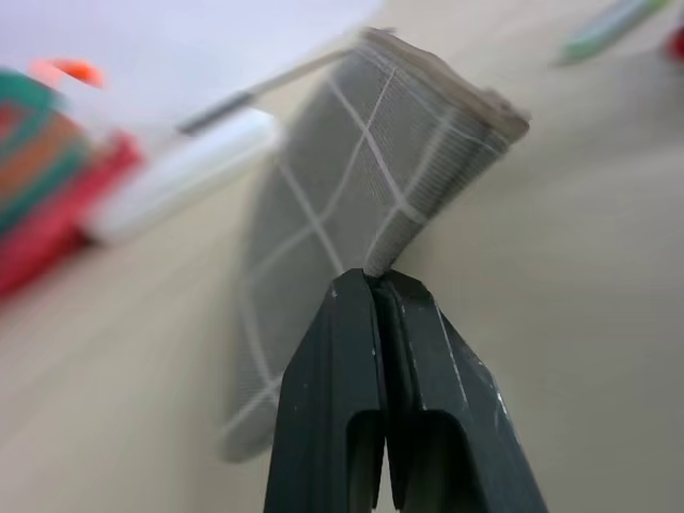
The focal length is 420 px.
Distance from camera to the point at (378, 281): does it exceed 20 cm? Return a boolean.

False

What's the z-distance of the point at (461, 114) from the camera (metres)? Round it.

Maybe 0.08 m.

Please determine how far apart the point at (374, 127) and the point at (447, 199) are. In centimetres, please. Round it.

About 4 cm, straight-line.

